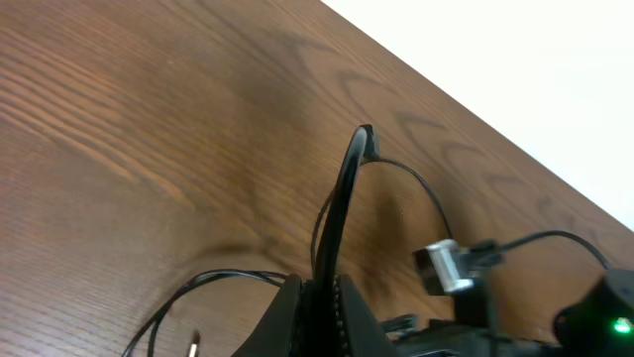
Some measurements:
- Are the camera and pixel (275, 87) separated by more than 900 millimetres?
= No.
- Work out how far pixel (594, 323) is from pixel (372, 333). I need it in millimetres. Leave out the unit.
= 244
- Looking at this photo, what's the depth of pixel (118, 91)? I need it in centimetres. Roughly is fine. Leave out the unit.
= 33
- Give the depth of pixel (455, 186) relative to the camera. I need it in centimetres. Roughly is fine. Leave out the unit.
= 50
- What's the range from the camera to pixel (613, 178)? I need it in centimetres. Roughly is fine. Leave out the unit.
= 61
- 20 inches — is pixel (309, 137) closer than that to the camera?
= Yes.
